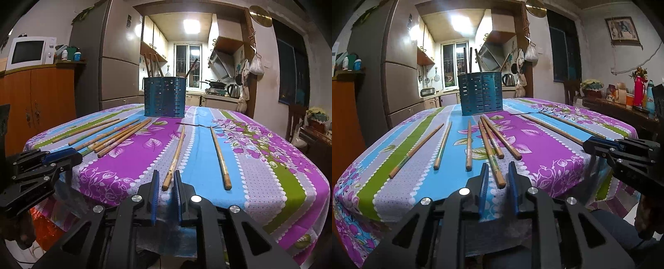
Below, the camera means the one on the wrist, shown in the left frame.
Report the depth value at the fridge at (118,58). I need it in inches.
Estimated at 34 inches.
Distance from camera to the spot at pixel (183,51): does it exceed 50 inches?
Yes.
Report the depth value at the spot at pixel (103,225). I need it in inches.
Around 2 inches.
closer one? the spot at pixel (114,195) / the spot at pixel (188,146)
The spot at pixel (114,195) sits closer.
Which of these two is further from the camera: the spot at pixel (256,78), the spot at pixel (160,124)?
The spot at pixel (256,78) sits farther back.
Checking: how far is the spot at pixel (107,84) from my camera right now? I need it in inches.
I'd estimate 33 inches.
